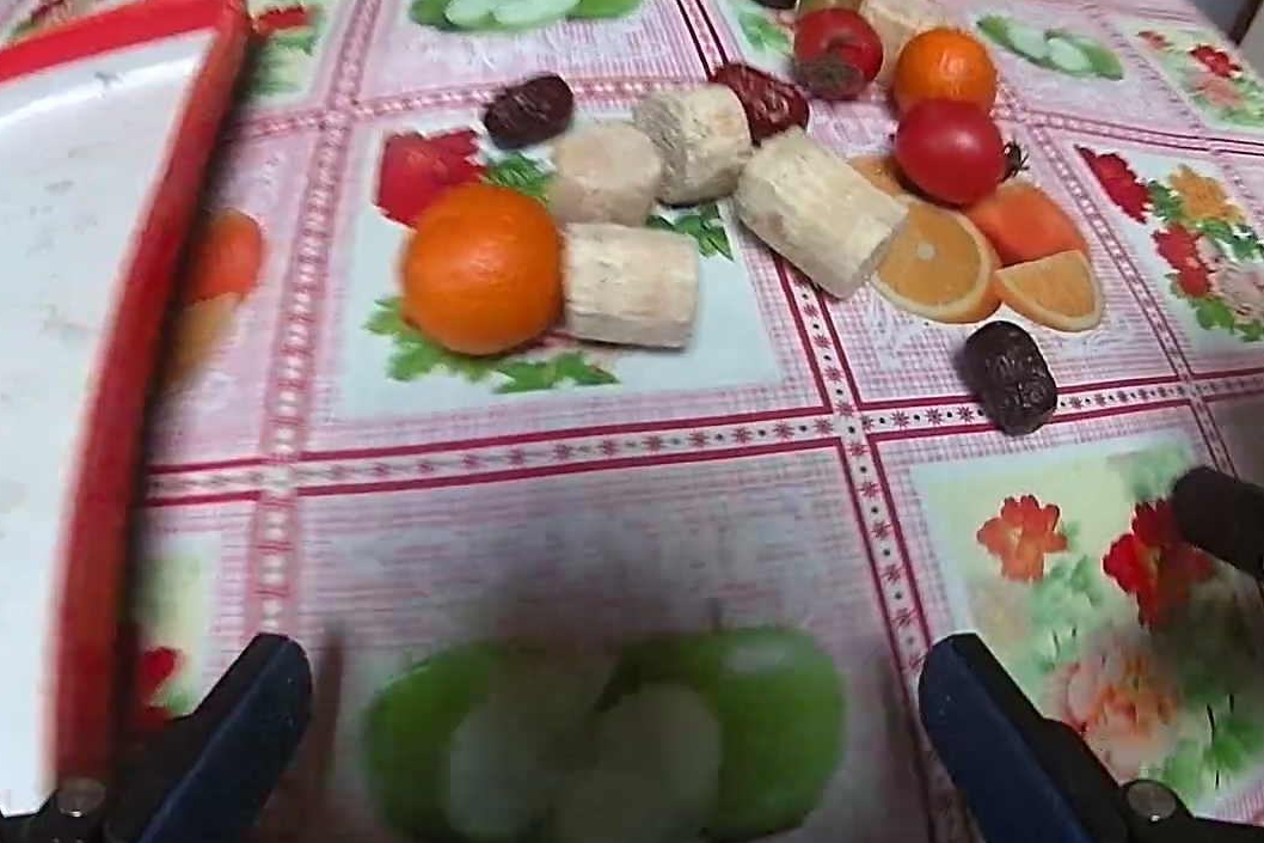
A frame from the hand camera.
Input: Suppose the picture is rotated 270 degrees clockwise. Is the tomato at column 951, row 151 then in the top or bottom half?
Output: top
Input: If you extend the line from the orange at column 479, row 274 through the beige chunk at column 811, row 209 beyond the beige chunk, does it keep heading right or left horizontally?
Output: right
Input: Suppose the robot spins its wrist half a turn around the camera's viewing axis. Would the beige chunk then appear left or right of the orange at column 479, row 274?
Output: left
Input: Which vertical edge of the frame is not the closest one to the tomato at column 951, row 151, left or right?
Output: left
